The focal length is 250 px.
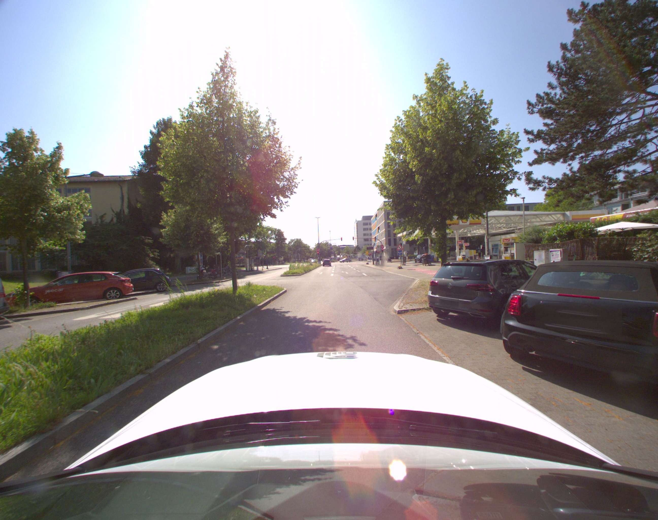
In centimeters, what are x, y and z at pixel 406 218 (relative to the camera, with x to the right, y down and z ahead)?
(287, -157, 968)

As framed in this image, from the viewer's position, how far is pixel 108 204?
103 ft

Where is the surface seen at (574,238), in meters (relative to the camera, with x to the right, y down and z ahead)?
(13.17, -1.11, 13.45)

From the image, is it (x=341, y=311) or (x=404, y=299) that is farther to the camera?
(x=404, y=299)

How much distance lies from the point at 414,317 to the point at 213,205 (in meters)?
7.12

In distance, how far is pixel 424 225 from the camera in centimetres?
912

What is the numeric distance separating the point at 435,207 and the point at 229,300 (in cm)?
713

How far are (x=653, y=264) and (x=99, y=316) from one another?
12458mm

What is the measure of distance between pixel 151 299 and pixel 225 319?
26.3 feet

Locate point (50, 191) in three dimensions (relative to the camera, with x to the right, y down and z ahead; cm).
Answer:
(-1030, -242, 897)

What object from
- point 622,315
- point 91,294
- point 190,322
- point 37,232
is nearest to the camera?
point 622,315

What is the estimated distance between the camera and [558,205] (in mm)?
11517

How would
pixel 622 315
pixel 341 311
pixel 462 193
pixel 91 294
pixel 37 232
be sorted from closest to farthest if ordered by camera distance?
pixel 622 315, pixel 341 311, pixel 462 193, pixel 37 232, pixel 91 294

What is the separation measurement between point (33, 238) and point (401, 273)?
22.6 metres

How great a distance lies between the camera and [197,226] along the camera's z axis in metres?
19.7

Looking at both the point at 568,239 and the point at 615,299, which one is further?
the point at 568,239

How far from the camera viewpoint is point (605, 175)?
9.68m

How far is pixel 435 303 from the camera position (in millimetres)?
5879

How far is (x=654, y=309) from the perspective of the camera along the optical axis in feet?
8.11

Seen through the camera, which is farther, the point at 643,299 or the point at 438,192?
the point at 438,192

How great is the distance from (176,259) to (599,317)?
125 ft

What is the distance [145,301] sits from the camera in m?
10.9

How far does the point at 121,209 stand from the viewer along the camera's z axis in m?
31.6
